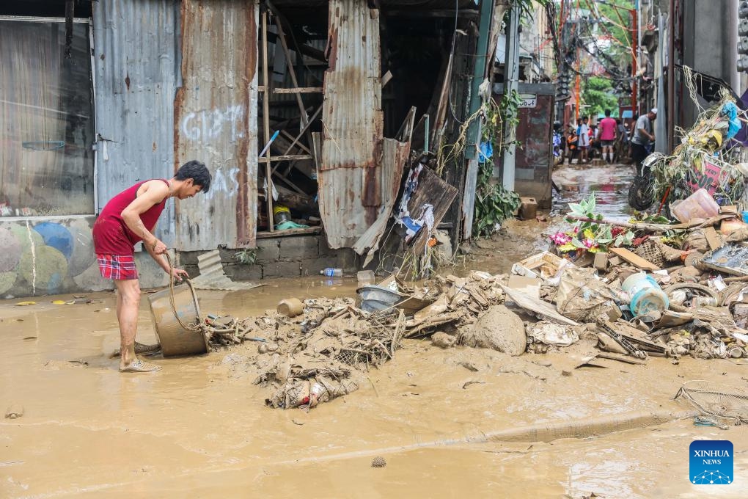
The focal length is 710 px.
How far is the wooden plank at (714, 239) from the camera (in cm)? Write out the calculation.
Endpoints: (708, 226), (717, 249)
True size ≈ 26.9 cm
Apparent size = √((717 - 708)² + (249 - 226)²) = 25 px
Distance = focal length × true size / apparent size = 710 × 26.9 / 25 = 764.0 cm
